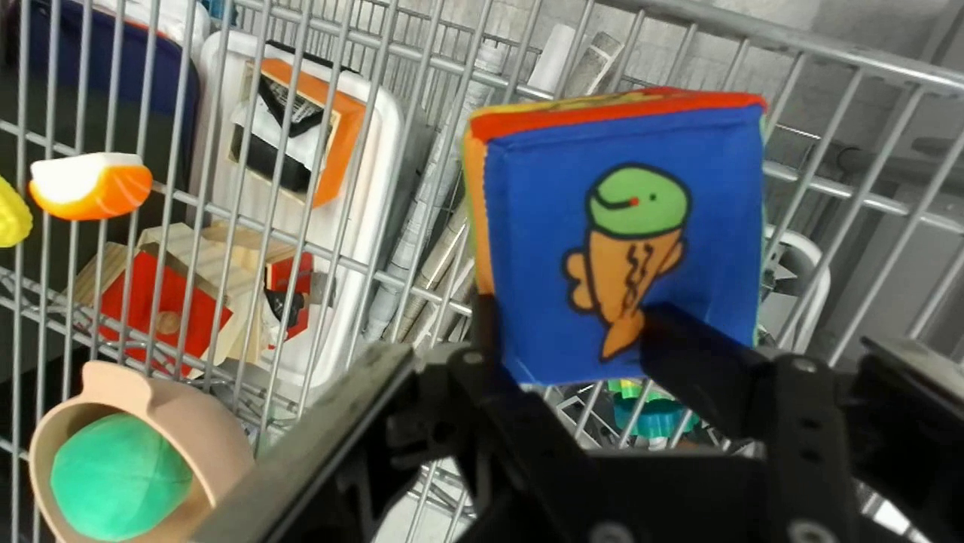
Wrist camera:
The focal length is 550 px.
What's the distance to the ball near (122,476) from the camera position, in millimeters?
About 268 mm.

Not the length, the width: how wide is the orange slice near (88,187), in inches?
I'd say 1.2 in.

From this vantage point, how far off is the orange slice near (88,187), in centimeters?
It's 26.4 cm away.

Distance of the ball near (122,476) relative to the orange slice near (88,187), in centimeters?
Close to 14.0 cm.

